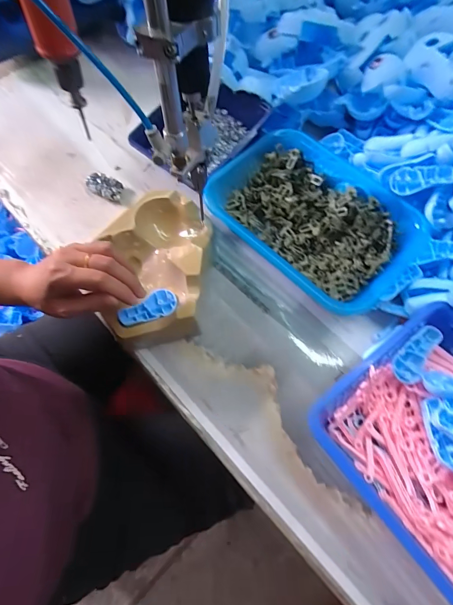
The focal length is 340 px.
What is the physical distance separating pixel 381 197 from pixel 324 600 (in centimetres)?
98.0

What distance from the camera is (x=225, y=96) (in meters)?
0.498

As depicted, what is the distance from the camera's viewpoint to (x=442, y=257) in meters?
0.425

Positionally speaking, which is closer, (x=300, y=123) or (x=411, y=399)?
(x=411, y=399)

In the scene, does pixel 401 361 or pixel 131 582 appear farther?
pixel 131 582

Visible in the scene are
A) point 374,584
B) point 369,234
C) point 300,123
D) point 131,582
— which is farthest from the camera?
point 131,582

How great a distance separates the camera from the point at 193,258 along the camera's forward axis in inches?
16.25

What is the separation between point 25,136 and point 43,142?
3.9 centimetres

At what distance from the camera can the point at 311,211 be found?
46.5 cm

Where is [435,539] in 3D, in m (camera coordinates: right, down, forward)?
(0.197, 0.224, 0.324)

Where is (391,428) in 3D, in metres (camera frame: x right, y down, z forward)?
(0.176, 0.135, 0.368)

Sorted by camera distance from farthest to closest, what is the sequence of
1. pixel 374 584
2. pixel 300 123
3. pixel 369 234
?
pixel 300 123
pixel 369 234
pixel 374 584

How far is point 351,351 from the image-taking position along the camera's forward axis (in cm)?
43.3

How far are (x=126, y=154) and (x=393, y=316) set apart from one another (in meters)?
0.462

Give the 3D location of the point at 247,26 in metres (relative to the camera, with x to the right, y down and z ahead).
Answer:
(0.036, -0.475, 0.591)

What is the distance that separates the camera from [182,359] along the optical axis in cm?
42.0

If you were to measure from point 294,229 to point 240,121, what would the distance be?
19.5cm

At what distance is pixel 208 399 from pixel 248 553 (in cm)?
77.0

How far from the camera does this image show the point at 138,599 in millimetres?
880

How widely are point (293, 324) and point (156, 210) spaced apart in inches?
9.24

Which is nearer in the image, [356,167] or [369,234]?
[369,234]

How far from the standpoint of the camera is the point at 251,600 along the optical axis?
0.894 m

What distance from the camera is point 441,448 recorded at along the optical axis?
0.342 meters
